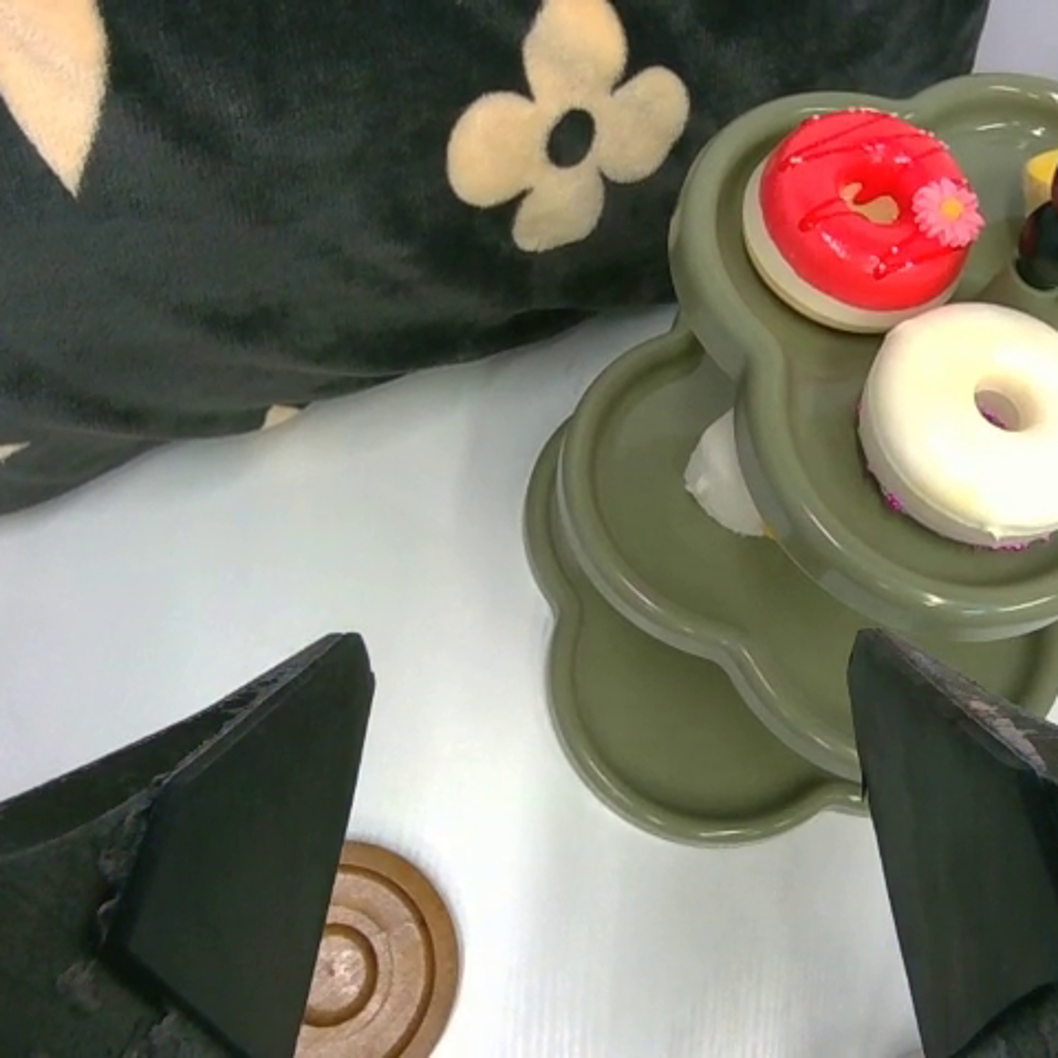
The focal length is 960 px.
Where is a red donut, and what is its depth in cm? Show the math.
Location: (862, 270)
Opposite edges: (759, 169), (960, 270)
Apparent size = √((960 - 759)² + (270 - 169)²) = 225 px
Real size ≈ 6.4 cm
Depth = focal length · real size / apparent size = 960 · 6.4 / 225 = 27.3 cm
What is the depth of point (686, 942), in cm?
43.8
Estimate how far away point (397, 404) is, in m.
0.527
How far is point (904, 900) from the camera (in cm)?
12.1
